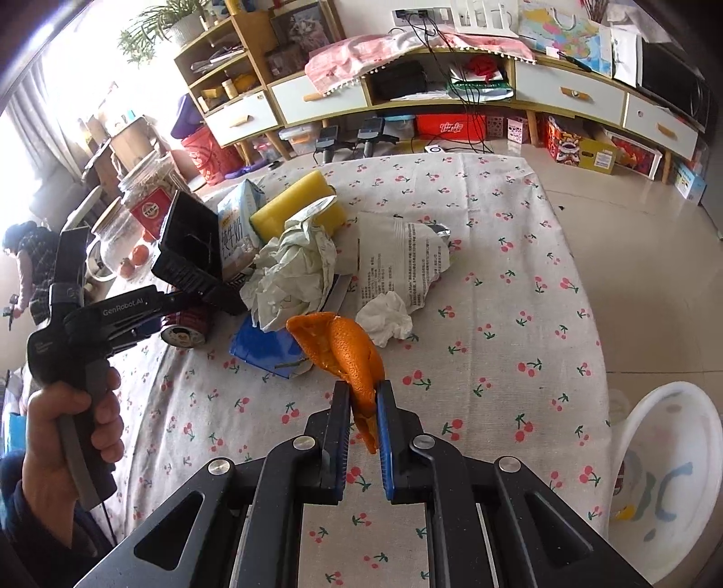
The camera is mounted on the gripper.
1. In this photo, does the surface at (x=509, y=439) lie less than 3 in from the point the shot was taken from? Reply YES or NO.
NO.
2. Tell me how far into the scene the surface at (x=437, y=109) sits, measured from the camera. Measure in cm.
~82 cm.
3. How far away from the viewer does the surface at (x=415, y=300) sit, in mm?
~197 mm.
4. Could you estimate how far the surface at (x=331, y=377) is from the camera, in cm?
~19 cm.
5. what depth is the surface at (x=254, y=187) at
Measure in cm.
~26 cm.
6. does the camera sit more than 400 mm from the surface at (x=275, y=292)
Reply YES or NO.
NO.
